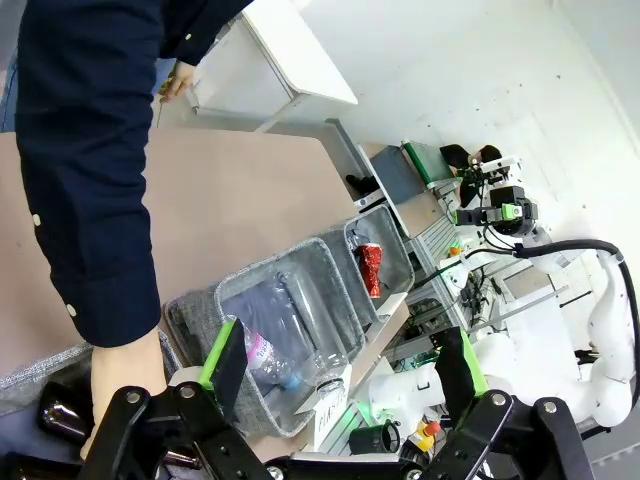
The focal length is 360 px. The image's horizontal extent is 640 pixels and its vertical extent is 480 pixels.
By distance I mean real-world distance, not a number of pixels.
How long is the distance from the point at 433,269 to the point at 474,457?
6.488 feet

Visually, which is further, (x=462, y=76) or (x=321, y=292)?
(x=462, y=76)

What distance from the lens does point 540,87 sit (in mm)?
2606

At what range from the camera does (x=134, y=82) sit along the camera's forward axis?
20.5 centimetres

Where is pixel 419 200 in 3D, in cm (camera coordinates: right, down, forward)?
(62.7, -28.2, 221.5)

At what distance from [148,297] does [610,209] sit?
3642 millimetres

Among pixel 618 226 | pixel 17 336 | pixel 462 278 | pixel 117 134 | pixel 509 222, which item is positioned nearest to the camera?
pixel 117 134

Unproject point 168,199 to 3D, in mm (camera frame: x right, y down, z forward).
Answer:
(-245, -74, 549)

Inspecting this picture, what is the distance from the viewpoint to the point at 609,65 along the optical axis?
217.9 centimetres

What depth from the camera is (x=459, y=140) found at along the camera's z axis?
314.9 centimetres

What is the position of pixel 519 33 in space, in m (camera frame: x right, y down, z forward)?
(1.800, -1.910, 2.522)

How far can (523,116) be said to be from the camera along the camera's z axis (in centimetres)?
276.9

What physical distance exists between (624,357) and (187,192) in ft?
2.736

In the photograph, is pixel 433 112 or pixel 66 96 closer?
pixel 66 96

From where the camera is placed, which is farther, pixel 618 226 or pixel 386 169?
pixel 618 226

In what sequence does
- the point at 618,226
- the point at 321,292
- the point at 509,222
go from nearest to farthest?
the point at 509,222 < the point at 321,292 < the point at 618,226

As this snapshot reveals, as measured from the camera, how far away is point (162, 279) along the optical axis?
1.575ft

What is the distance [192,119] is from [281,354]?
186.0cm

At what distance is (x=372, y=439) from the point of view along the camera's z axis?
2.597 ft

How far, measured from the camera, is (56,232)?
0.203 meters

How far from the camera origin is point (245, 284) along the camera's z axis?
0.576 m

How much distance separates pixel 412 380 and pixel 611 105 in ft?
10.476

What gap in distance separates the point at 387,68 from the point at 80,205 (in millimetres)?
3209
